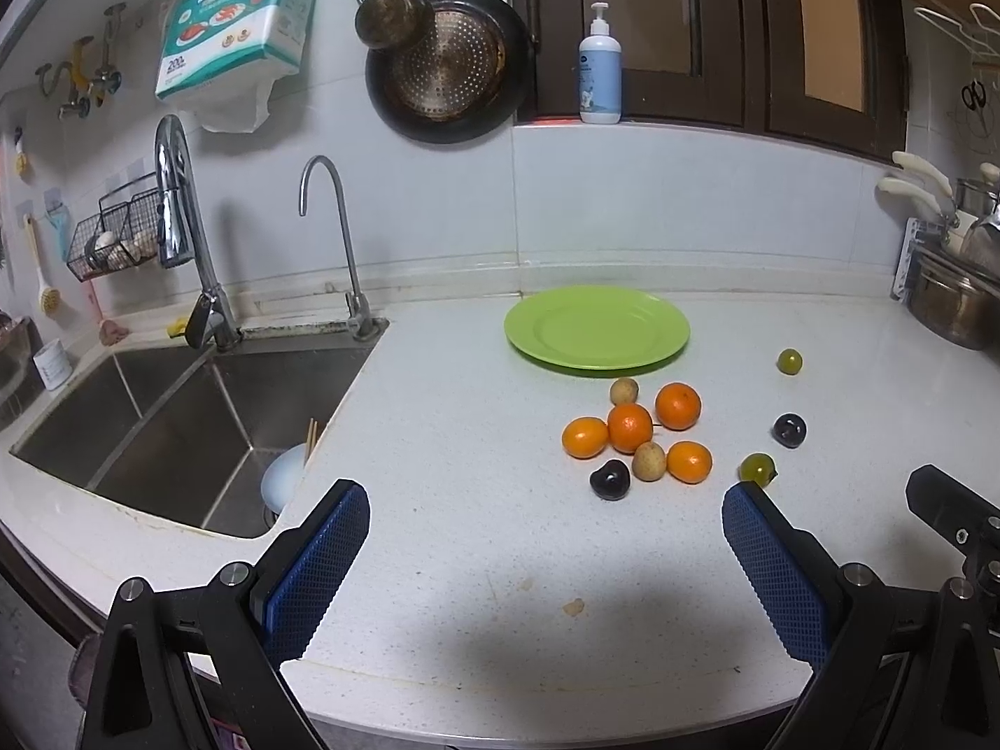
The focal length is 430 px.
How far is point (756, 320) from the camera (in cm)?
54.6
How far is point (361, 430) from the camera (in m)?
0.371
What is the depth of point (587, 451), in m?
0.324
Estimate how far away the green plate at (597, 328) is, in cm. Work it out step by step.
True size ~ 21.6 cm
Edge pixels: (503, 324), (690, 336)
Size in pixels = sqrt((690 - 503)**2 + (336 - 324)**2) = 187 px
Depth = focal length * true size / size in pixels = 430 * 21.6 / 187 = 49.7 cm
